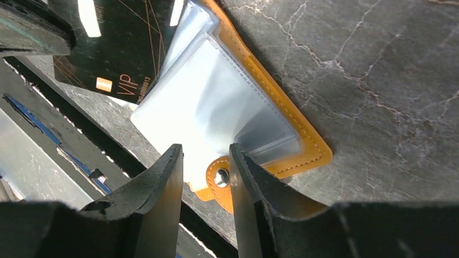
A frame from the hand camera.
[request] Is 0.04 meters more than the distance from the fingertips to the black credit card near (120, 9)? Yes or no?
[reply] no
